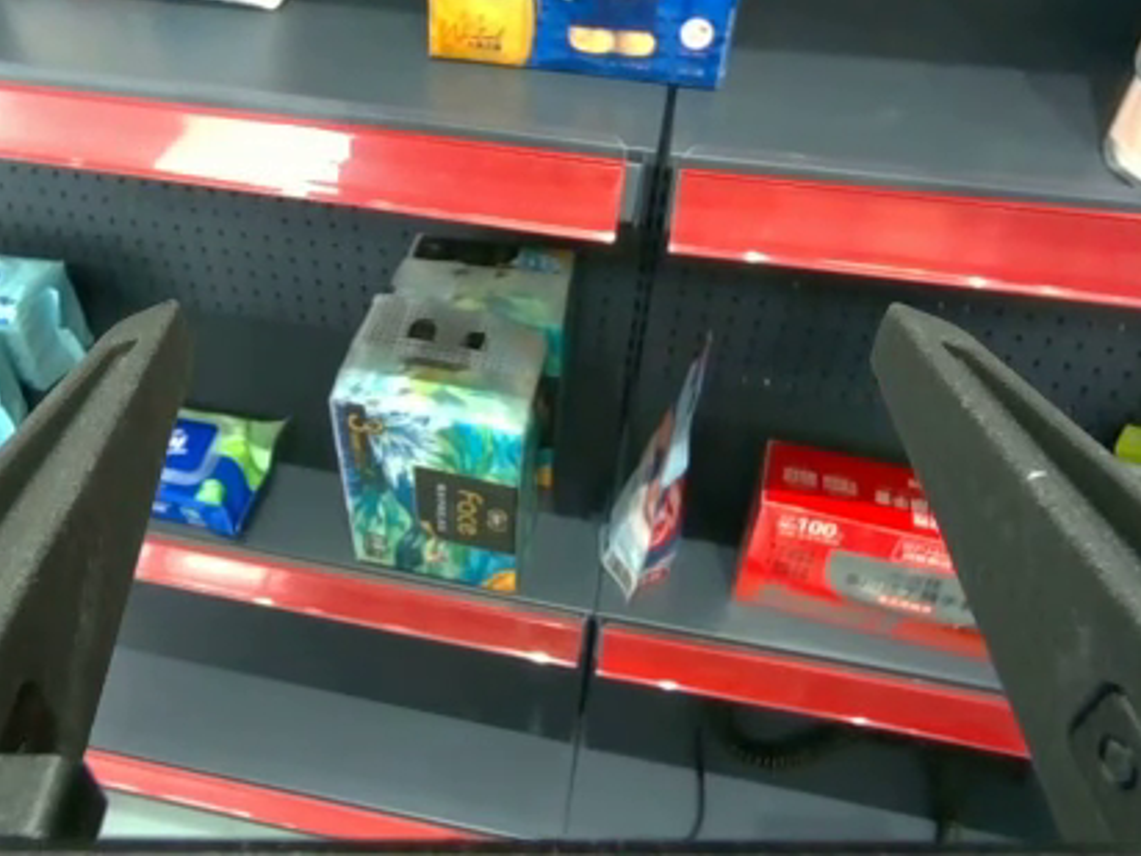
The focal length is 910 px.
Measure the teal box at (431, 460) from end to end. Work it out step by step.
Real size ≈ 20.9 cm
Opposite edges: (423, 571), (443, 303)
Apparent size = √((443 - 423)² + (571 - 303)²) = 269 px
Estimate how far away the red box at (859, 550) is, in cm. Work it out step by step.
Real size ≈ 11.0 cm
Opposite edges: (852, 605), (871, 460)
Apparent size = √((871 - 852)² + (605 - 460)²) = 146 px
Depth = focal length · real size / apparent size = 910 · 11.0 / 146 = 68.6 cm
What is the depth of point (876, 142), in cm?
44.3
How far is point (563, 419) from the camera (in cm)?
83.4
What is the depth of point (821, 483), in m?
0.656
